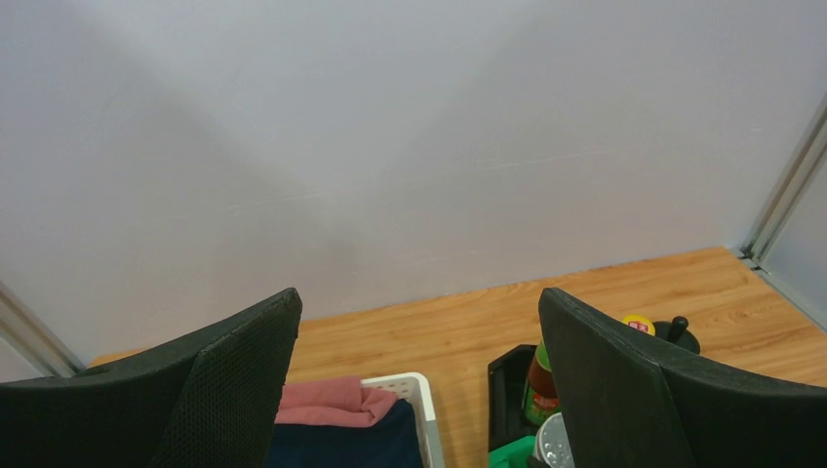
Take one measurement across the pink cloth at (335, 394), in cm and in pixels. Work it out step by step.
Actual span ≈ 5.2 cm
Opposite edges: (335, 378), (335, 425)
Span in pixels = 425 - 378 = 47 px
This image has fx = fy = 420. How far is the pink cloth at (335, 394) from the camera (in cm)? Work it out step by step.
Depth = focal length · actual span / span in pixels = 420 · 5.2 / 47 = 46.5 cm
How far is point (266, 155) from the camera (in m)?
0.518
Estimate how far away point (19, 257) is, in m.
0.542
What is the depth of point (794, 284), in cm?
73.4
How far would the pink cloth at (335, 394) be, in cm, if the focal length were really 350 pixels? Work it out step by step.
Depth = focal length · actual span / span in pixels = 350 · 5.2 / 47 = 38.7 cm
